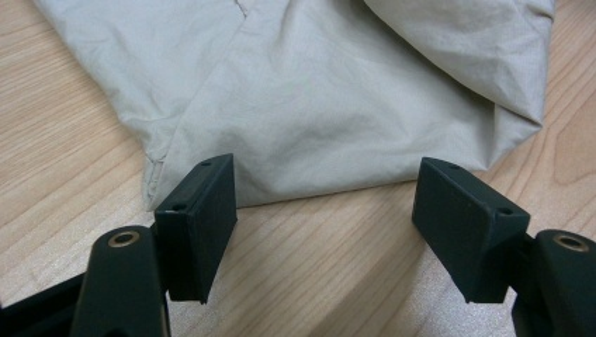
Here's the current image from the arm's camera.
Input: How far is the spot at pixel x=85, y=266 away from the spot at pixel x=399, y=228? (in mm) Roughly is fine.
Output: 104 millimeters
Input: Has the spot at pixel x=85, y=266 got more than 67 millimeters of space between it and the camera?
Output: yep
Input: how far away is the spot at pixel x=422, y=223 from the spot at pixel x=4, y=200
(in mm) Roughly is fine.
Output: 144 millimeters
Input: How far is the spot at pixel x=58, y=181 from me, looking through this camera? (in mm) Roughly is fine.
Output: 111 millimeters
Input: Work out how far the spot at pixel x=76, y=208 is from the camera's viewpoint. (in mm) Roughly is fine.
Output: 106 millimeters
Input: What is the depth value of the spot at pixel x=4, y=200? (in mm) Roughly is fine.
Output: 107 millimeters
